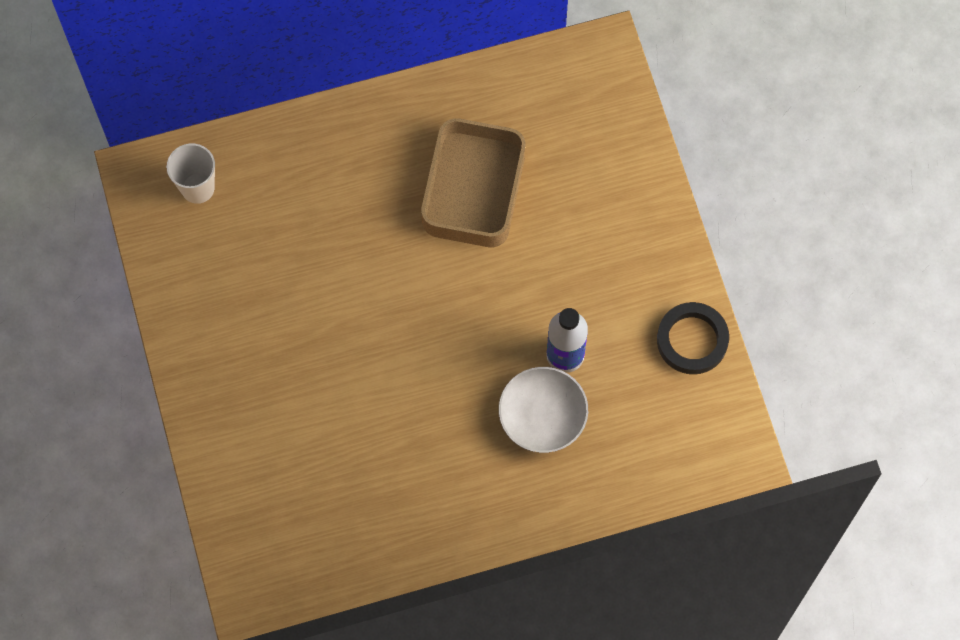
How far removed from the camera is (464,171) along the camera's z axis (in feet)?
11.81

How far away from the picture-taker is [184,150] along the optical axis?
3528mm

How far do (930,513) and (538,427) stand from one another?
3.550 feet

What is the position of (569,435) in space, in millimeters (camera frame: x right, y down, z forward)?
(136, 175, 3445)

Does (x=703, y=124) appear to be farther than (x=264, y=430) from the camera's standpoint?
Yes

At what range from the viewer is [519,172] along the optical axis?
3549 mm

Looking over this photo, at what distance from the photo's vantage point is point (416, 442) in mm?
3457

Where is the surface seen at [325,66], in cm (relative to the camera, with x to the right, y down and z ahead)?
(-29.3, -48.0, 429.4)

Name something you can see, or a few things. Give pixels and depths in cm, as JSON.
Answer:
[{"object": "bottle", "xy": [566, 340], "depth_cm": 336.5}]

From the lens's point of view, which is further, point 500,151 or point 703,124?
point 703,124

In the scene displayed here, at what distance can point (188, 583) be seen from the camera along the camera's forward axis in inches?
164.47

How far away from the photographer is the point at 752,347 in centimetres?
432.3

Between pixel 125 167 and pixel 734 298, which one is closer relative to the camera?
pixel 125 167

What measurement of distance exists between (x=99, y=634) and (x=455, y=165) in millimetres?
1184

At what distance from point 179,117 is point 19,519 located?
0.81 metres

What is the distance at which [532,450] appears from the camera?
3416 mm

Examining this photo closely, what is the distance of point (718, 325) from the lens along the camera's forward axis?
3491 mm

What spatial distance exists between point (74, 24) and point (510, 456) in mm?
1109
